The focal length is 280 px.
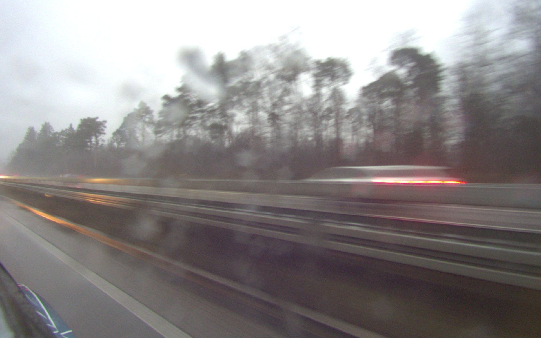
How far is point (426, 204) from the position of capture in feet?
9.88

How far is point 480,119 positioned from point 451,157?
129cm

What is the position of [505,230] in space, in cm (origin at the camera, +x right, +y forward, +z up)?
(257, 302, -65)

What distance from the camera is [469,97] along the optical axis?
8382 millimetres

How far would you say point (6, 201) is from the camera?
16.5 m

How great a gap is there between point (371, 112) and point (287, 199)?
2198 inches

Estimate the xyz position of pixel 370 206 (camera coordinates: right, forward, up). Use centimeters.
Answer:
(127, 342, -46)

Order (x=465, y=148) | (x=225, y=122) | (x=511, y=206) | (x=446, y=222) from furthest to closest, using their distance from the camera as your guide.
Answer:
(x=225, y=122) > (x=465, y=148) > (x=446, y=222) > (x=511, y=206)

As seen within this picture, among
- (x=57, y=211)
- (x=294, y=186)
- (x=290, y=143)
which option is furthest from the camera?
(x=290, y=143)

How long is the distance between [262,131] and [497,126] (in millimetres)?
45336

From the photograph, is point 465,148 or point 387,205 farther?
point 465,148

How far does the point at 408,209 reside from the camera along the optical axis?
3215 mm

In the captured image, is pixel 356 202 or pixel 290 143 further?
pixel 290 143

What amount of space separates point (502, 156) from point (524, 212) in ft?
21.9

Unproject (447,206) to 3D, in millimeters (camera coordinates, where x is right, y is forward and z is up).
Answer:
(1931, 2996, -399)

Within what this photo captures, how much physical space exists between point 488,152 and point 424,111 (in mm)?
22129

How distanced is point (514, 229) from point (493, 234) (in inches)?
11.5

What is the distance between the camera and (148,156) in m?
63.1

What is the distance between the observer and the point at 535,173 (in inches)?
96.8

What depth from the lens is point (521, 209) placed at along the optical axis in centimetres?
265

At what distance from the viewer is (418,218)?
3521 mm

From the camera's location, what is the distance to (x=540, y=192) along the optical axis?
2391mm

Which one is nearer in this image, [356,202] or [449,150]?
[356,202]
